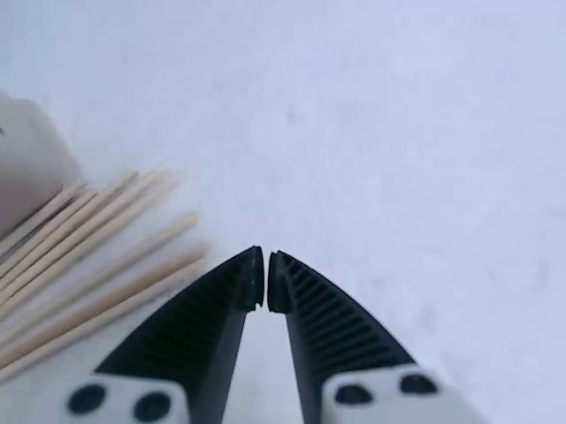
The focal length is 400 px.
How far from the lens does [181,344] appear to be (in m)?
0.090

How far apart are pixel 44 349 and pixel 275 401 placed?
122 mm

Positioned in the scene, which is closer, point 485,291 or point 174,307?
point 174,307

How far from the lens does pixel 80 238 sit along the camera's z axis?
0.216m

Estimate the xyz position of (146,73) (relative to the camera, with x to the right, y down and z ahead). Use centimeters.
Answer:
(-8.3, -8.0, 23.1)

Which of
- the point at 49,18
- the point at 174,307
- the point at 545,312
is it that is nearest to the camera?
the point at 174,307

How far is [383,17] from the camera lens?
0.226m

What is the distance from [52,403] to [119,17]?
0.766 ft

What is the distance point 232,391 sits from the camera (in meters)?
0.198

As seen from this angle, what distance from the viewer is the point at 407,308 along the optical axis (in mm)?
199

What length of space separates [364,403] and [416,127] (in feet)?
0.557

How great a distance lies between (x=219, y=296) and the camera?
10.9 cm

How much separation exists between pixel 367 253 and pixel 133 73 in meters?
0.168

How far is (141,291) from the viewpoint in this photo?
0.211 metres

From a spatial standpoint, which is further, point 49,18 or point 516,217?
point 49,18

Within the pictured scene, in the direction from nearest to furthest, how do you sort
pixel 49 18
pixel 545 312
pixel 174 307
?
pixel 174 307 → pixel 545 312 → pixel 49 18

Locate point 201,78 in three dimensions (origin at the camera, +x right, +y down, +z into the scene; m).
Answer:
(-0.051, -0.077, 0.228)

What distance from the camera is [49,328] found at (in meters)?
0.208

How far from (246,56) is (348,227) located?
4.48 inches

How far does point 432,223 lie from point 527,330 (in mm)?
67

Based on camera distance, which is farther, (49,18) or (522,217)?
(49,18)

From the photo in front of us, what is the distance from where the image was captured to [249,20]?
23.2 cm

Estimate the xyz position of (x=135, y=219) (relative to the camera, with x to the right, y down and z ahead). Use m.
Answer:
(-0.084, 0.004, 0.218)
